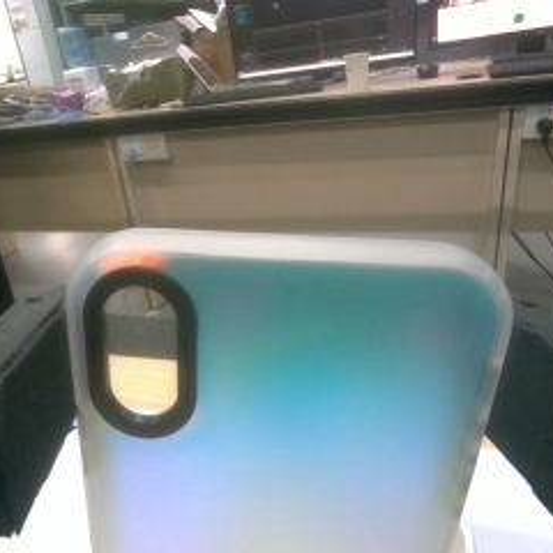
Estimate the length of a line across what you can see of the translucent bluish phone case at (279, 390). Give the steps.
Actual size ≈ 6.8 cm
Opposite edges: (74, 390), (494, 390)
Size in pixels = 494 − 74 = 420 px
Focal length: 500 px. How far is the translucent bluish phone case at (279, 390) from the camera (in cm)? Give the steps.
Depth = focal length × actual size ÷ size in pixels = 500 × 6.8 ÷ 420 = 8.1 cm
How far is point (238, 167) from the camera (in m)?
1.597
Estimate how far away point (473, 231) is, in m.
1.480
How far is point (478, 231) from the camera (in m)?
1.475
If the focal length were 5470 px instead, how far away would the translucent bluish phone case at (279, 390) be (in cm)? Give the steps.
Depth = focal length × actual size ÷ size in pixels = 5470 × 6.8 ÷ 420 = 88.6 cm
